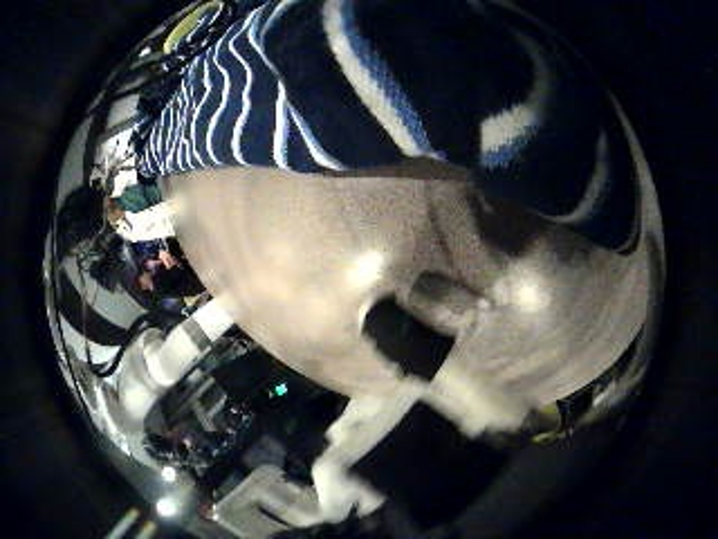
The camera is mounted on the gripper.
Which is the far one, the surface at (277, 234) or the surface at (268, 391)?
surface at (268, 391)

Which is the far one, the surface at (494, 252) or the surface at (277, 194)?
surface at (277, 194)

how far away is the surface at (321, 234) from the camera in this shot
[millimetres] Leave out the unit.
80

From where this photo was taken, how far away is the surface at (404, 245), in millimetres? Leave out the unit.
64

